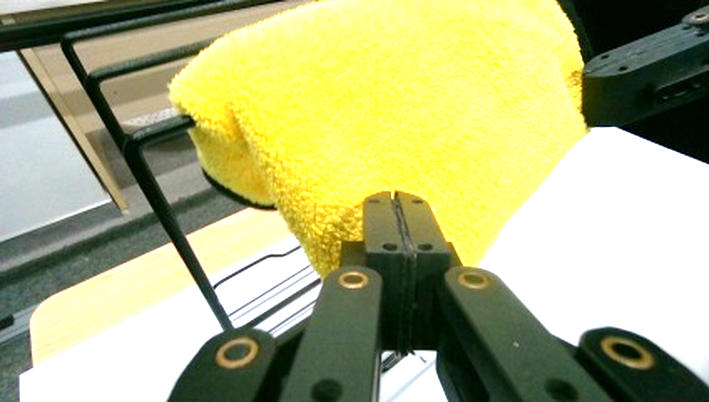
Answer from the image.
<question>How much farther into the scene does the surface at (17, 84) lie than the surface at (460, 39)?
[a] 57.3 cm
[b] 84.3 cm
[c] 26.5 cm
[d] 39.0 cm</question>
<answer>[b]</answer>
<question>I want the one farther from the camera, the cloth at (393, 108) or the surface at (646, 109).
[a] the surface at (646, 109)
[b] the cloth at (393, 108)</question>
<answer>[a]</answer>
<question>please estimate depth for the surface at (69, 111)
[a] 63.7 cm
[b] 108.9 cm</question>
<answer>[b]</answer>
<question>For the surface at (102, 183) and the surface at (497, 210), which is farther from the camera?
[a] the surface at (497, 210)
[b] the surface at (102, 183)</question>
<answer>[b]</answer>
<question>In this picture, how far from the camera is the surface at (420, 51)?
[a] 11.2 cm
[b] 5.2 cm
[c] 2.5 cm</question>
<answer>[a]</answer>
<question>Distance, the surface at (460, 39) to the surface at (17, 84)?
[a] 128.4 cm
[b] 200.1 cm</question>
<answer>[a]</answer>
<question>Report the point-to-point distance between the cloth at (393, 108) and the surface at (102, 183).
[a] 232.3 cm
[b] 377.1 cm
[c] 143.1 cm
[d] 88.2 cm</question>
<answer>[c]</answer>
